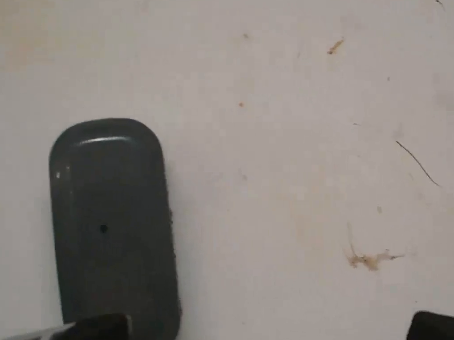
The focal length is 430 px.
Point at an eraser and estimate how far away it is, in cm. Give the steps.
Pixel: (113, 235)
Endpoints: (54, 247), (173, 236)
Apparent span = √((173 - 54)² + (247 - 236)²) = 120 px
Physical span ≈ 6.3 cm
Depth = focal length · physical span / apparent span = 430 · 6.3 / 120 = 22.6 cm
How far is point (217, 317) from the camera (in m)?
0.25
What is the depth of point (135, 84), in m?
0.26
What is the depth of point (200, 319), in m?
0.25
